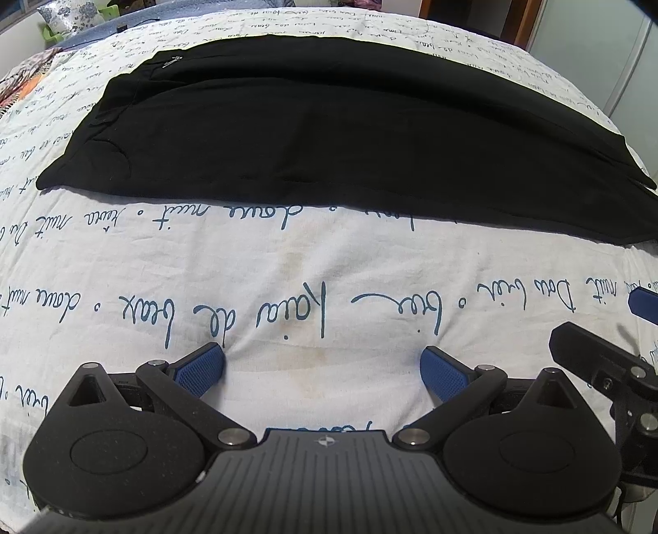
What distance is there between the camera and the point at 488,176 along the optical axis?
0.205 m

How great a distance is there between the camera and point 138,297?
145 millimetres

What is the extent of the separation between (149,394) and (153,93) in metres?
0.316

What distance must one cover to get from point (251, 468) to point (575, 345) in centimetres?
12.0

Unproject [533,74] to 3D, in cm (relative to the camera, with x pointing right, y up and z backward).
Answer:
(42.2, 41.3, -41.8)

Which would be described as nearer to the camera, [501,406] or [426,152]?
[501,406]

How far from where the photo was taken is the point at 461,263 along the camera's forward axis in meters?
0.165

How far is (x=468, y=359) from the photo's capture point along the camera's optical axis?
0.141 m

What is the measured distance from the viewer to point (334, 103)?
0.237 metres

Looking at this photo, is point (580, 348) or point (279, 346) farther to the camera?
point (279, 346)

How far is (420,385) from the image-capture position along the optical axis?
0.136 m

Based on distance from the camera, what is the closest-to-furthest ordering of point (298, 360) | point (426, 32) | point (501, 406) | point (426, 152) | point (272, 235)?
point (501, 406) → point (298, 360) → point (272, 235) → point (426, 152) → point (426, 32)

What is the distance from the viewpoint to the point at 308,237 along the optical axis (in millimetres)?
168

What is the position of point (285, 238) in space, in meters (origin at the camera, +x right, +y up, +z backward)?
(-0.023, 0.020, -0.167)

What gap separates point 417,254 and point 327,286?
0.055 metres

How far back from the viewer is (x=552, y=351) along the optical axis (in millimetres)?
102

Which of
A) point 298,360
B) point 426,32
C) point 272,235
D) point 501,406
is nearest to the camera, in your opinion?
point 501,406

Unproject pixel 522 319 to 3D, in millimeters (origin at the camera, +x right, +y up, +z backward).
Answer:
(111, -25, -148)

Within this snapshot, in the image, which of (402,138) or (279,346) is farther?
(402,138)

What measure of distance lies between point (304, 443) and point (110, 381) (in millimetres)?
63

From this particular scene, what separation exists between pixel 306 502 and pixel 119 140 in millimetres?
293

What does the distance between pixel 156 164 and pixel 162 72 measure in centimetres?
18.1

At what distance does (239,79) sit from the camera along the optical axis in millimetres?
254
